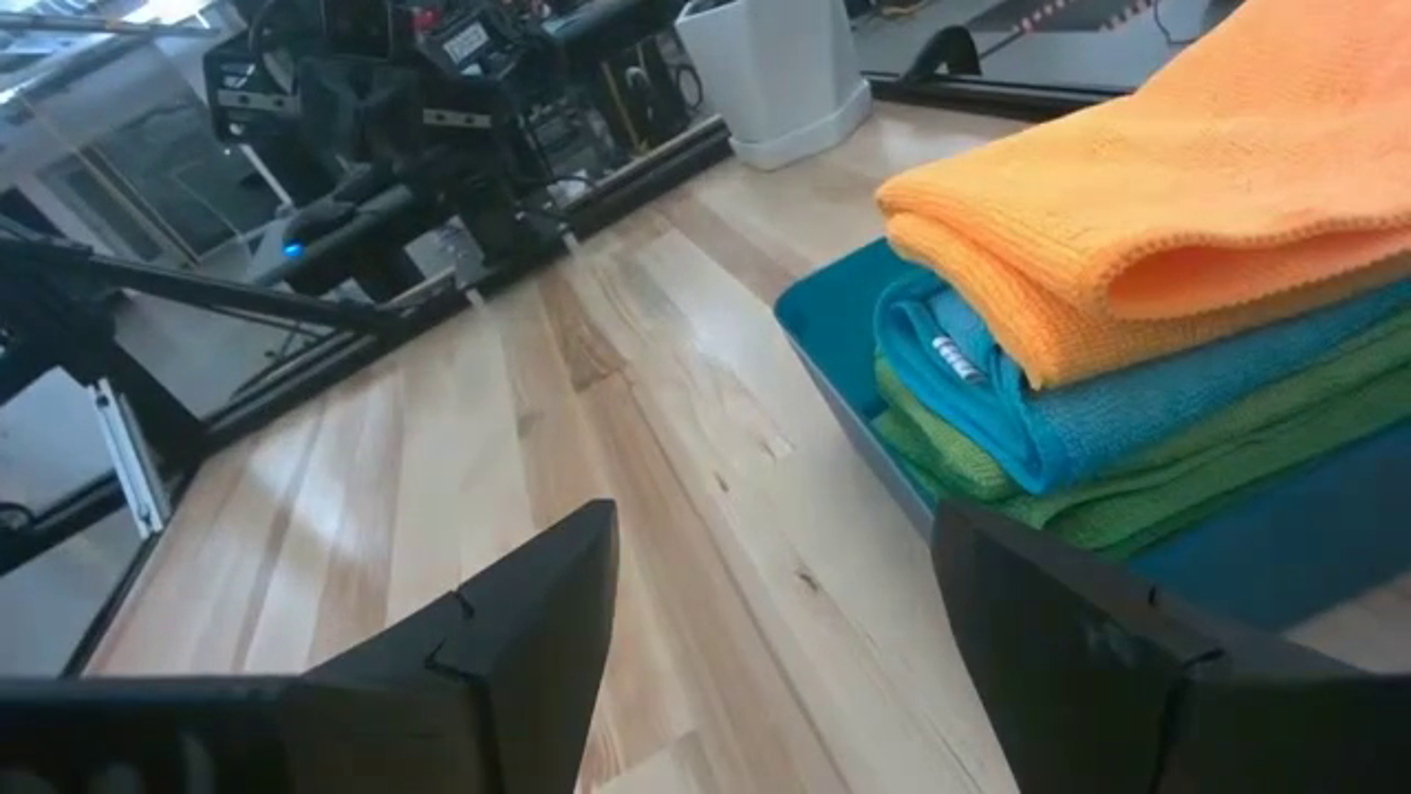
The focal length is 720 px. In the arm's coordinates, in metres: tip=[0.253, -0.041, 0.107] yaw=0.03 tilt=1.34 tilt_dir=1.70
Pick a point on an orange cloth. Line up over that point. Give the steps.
Orange cloth: at (1187, 212)
Spot straight below the gripper: below the image
Error right in the image ≈ 0.097 m
Error up in the image ≈ 0.074 m
Image right, in the arm's axes = (cos(yaw), sin(yaw)) = (cos(0.03), sin(0.03)) = (1.000, 0.030)
Image up, in the arm's axes = (-sin(yaw), cos(yaw)) = (-0.030, 1.000)
Move = error right · image right + error up · image up = 0.097 · (1.000, 0.030) + 0.074 · (-0.030, 1.000) = (0.095, 0.077) m
Target = tip + move = (0.253, -0.041) + (0.095, 0.077) = (0.348, 0.036) m
Distance to move = √(0.095² + 0.077²) = 0.122 m
Lined up already (within 0.02 m)? 0.122 ≥ 0.02, so no
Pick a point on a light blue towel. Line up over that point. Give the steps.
Light blue towel: at (1054, 433)
Spot straight below the gripper: below the image
Error right in the image ≈ 0.057 m
Error up in the image ≈ 0.053 m
Image right, in the arm's axes = (cos(yaw), sin(yaw)) = (cos(0.03), sin(0.03)) = (1.000, 0.030)
Image up, in the arm's axes = (-sin(yaw), cos(yaw)) = (-0.030, 1.000)
Move = error right · image right + error up · image up = 0.057 · (1.000, 0.030) + 0.053 · (-0.030, 1.000) = (0.055, 0.055) m
Target = tip + move = (0.253, -0.041) + (0.055, 0.055) = (0.308, 0.014) m
Distance to move = √(0.055² + 0.055²) = 0.078 m
Lined up already (within 0.02 m)? 0.078 ≥ 0.02, so no
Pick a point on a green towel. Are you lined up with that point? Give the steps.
Green towel: at (1345, 398)
Spot straight below the gripper: below the image
Error right in the image ≈ 0.123 m
Error up in the image ≈ 0.058 m
Image right, in the arm's axes = (cos(yaw), sin(yaw)) = (cos(0.03), sin(0.03)) = (1.000, 0.030)
Image up, in the arm's axes = (-sin(yaw), cos(yaw)) = (-0.030, 1.000)
Move = error right · image right + error up · image up = 0.123 · (1.000, 0.030) + 0.058 · (-0.030, 1.000) = (0.121, 0.062) m
Target = tip + move = (0.253, -0.041) + (0.121, 0.062) = (0.374, 0.021) m
Distance to move = √(0.121² + 0.062²) = 0.136 m
Lined up (within 0.02 m)? 0.136 ≥ 0.02, so no
